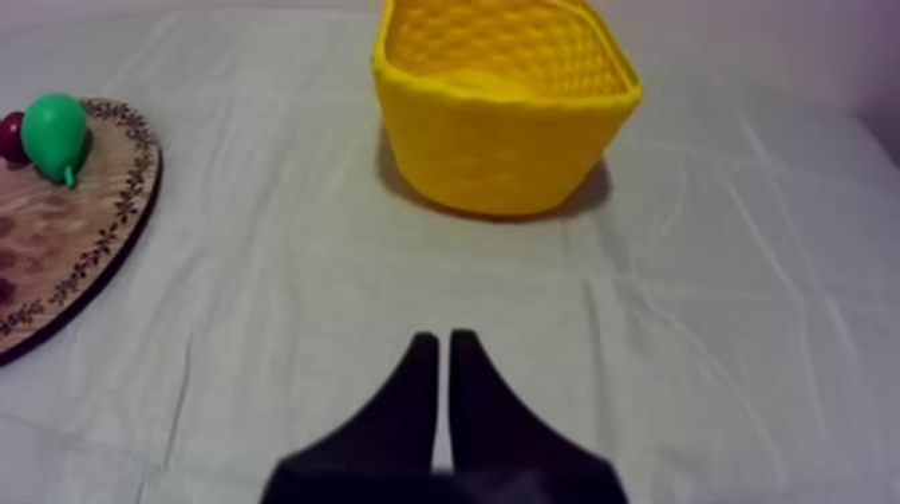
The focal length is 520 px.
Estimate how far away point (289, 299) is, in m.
0.304
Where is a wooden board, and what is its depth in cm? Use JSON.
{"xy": [70, 228], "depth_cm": 30.9}
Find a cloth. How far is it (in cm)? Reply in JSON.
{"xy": [679, 307], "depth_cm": 34.0}
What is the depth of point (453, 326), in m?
0.309
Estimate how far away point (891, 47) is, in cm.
56.3
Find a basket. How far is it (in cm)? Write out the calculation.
Location: (501, 158)
Endpoints: (382, 107), (634, 107)
Size in the image = 634 - 382 = 252 px
Physical size ~ 15.9 cm
Depth = focal length * physical size / size in the image = 520 * 15.9 / 252 = 32.8 cm
